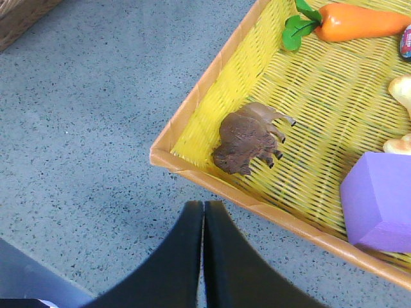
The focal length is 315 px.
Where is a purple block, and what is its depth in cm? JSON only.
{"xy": [379, 202], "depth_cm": 22.9}
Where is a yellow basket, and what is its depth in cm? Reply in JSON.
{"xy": [212, 71], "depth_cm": 26.9}
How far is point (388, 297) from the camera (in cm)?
26.4
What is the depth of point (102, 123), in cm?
32.8
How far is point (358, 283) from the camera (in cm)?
26.7
